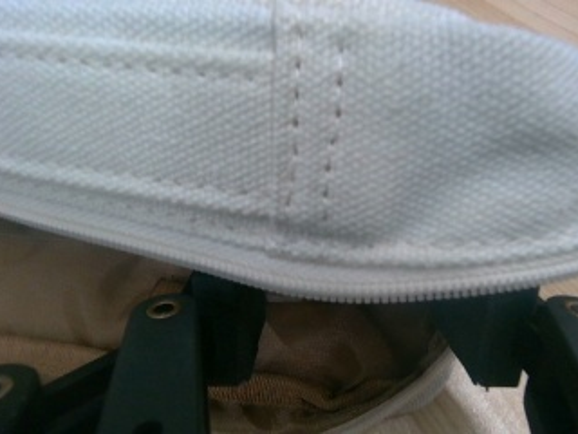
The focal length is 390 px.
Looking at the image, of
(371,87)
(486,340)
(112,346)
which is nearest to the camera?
(371,87)

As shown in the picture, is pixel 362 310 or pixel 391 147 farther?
pixel 362 310

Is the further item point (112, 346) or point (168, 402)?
point (112, 346)

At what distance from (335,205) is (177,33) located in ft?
0.100

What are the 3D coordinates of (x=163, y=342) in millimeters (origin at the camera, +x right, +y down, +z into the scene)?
(-19, 19, 61)

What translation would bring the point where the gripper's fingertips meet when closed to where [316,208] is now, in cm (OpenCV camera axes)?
(-1.2, -0.7, -7.0)

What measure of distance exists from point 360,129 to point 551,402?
58mm

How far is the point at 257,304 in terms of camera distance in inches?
3.11

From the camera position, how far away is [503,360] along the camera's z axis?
0.073 m

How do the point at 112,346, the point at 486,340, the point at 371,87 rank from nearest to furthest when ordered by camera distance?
1. the point at 371,87
2. the point at 486,340
3. the point at 112,346

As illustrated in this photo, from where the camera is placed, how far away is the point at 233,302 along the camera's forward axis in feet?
0.238

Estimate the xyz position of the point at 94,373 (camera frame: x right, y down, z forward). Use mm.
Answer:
(-31, 25, 65)

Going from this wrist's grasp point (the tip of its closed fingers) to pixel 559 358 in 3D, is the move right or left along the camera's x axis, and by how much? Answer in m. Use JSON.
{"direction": "right", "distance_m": 0.026}

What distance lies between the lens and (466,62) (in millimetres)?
35

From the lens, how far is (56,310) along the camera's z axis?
0.099 metres

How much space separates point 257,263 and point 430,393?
58 mm

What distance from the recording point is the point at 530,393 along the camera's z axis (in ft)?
0.223

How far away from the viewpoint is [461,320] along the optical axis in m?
0.077

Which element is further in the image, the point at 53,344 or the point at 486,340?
the point at 53,344

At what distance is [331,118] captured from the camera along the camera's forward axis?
0.039m

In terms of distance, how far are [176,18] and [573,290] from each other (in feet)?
0.411

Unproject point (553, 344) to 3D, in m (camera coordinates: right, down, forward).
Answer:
(0.042, 0.020, 0.060)

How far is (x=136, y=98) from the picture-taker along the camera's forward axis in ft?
0.173

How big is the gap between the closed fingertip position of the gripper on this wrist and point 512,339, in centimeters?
5.1

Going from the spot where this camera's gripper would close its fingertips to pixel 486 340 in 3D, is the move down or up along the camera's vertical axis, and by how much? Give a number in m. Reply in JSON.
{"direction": "down", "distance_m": 0.017}

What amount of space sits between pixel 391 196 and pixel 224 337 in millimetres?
49
